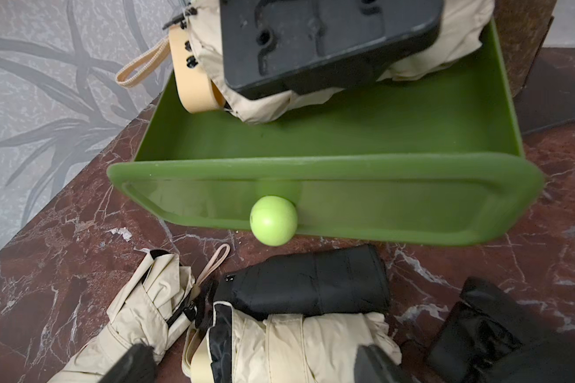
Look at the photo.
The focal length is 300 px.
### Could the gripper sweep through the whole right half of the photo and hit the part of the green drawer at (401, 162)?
Yes

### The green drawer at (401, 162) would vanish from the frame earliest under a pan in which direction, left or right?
Left

